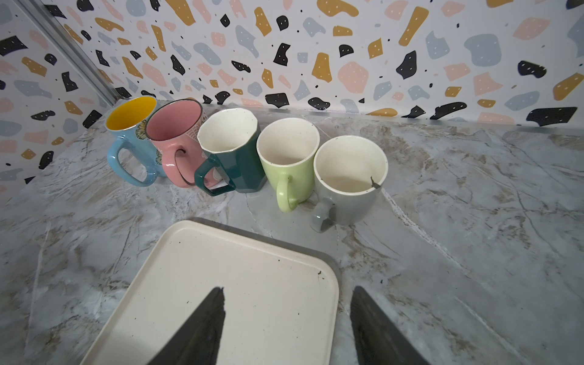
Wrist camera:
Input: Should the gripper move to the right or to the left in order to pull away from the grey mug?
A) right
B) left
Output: B
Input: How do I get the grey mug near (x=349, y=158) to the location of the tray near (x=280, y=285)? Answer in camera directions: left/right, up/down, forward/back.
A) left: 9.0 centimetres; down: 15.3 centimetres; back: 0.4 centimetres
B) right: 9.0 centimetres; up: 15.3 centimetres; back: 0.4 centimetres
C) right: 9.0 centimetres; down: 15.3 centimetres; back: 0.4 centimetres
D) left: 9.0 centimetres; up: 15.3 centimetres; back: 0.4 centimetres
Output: A
